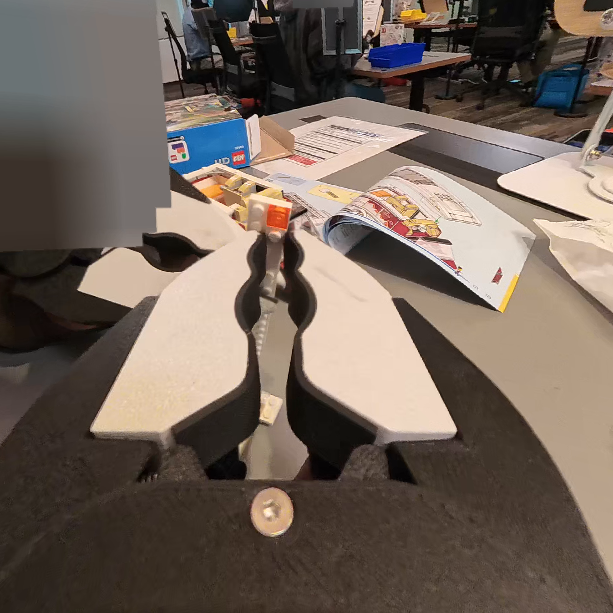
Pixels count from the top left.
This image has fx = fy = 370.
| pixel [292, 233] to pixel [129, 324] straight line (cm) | 5.9 |
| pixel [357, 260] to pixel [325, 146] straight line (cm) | 33.4 |
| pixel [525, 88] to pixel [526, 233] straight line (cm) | 449.1 |
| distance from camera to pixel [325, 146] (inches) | 23.3 |
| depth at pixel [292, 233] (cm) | 12.1 |
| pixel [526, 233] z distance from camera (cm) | 35.4 |
